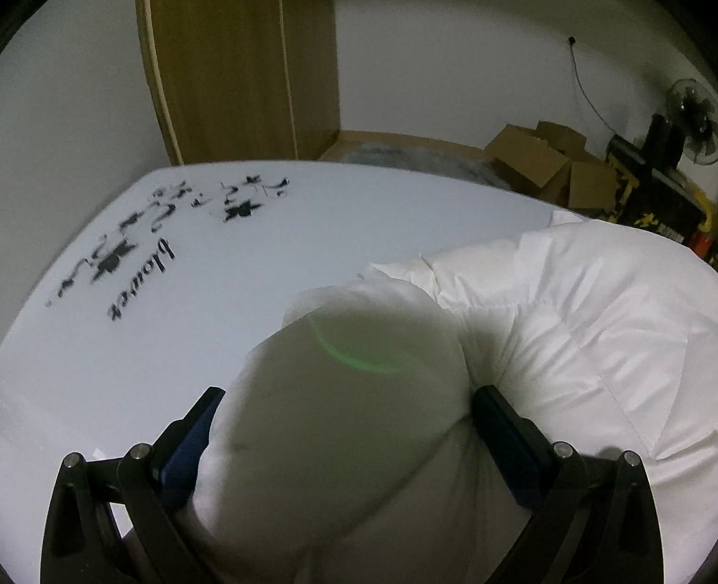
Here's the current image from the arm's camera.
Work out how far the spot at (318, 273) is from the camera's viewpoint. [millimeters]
~188 millimeters
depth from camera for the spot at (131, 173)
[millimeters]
~372 millimeters
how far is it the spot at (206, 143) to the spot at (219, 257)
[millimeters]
~557 millimeters
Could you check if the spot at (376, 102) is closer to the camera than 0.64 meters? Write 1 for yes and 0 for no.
0
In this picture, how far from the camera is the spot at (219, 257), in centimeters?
~20.2 centimeters
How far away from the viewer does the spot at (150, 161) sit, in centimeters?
~40.8 centimeters
